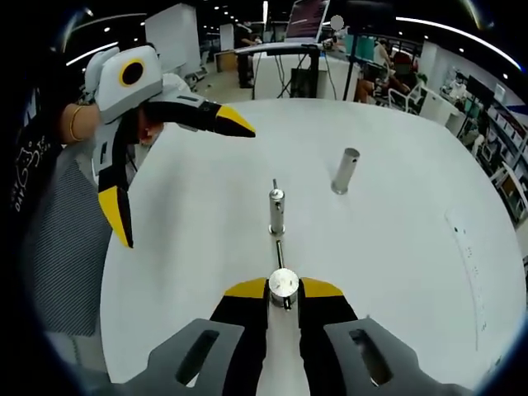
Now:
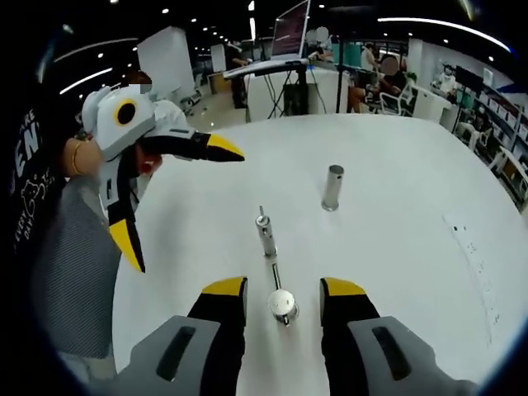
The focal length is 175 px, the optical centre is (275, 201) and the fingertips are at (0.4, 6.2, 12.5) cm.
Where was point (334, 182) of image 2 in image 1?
[347, 165]
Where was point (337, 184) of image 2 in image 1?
[350, 167]
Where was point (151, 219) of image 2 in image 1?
[147, 188]
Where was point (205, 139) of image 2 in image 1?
[215, 109]
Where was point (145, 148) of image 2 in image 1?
[148, 114]
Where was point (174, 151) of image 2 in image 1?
[179, 119]
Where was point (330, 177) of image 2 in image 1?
[344, 160]
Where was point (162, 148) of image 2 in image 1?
[167, 116]
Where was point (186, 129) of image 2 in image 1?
[194, 97]
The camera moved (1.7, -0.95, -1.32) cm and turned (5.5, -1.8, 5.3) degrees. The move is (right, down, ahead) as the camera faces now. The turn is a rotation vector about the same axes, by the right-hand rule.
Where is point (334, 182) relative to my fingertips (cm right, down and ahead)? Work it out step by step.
Match in image 1: (347, 165)
Lens distortion: too large to triangulate
Estimated depth ≈ 20.4 cm
Right of the camera ≈ 7.2 cm
Down from the camera ≈ -2.2 cm
Offset = (right, down, depth) − fingertips = (7.2, -2.2, 20.4) − (0.4, 6.2, 12.5) = (6.8, -8.4, 7.9) cm
Between the fingers? no
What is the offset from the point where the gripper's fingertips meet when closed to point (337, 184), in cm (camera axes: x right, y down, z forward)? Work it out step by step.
Match in image 1: (350, 167)
Lens distortion: too large to triangulate
Estimated depth ≈ 20.4 cm
Right of the camera ≈ 7.6 cm
Down from the camera ≈ -2.0 cm
Offset = (right, down, depth) − fingertips = (7.6, -2.0, 20.4) − (0.4, 6.2, 12.5) = (7.2, -8.2, 7.9) cm
Between the fingers? no
